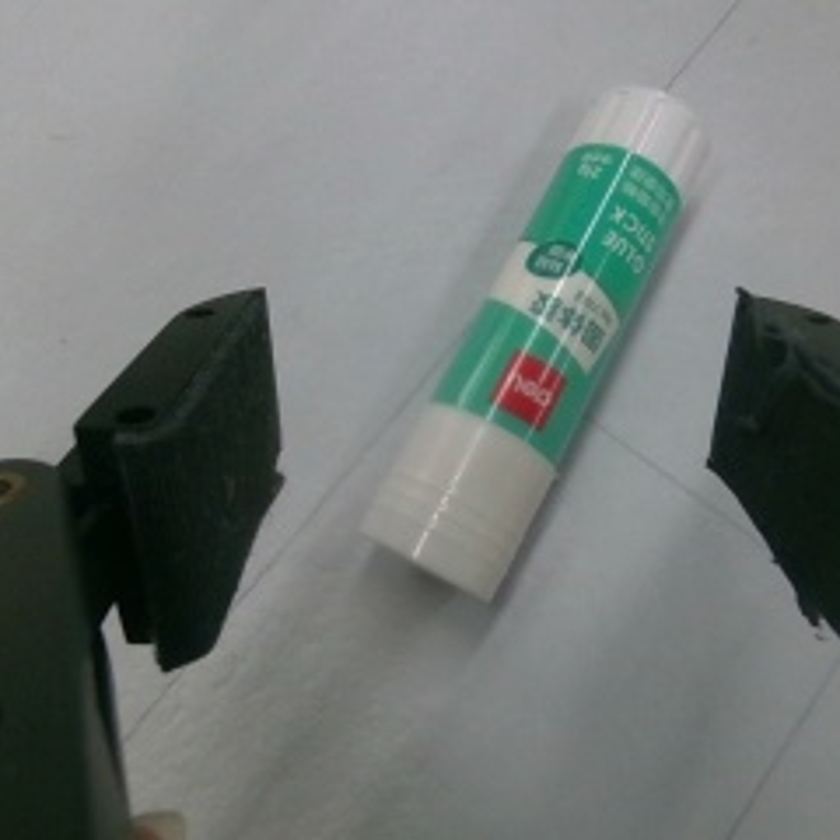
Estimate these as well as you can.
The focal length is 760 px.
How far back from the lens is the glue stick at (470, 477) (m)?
0.122 m
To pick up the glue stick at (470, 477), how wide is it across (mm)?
24 mm
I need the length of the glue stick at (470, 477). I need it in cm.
9.5 cm
